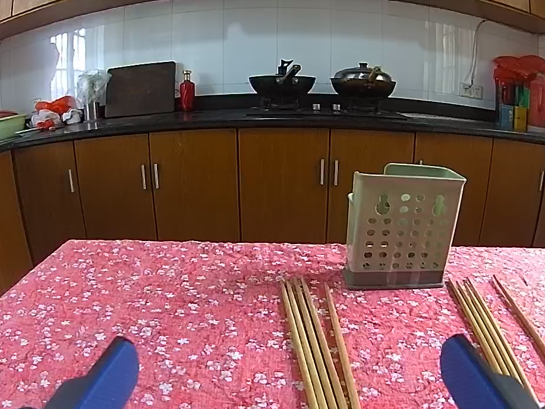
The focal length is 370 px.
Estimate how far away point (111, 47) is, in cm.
175.8
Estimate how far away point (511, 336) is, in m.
0.34
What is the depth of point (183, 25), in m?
1.75
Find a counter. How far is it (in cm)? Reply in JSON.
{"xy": [233, 118], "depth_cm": 147.1}
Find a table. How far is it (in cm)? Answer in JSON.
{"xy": [174, 327], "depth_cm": 36.1}
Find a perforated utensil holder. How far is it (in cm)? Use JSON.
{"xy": [402, 231], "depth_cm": 41.7}
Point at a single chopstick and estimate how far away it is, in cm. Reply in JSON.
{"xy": [539, 347], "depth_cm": 31.5}
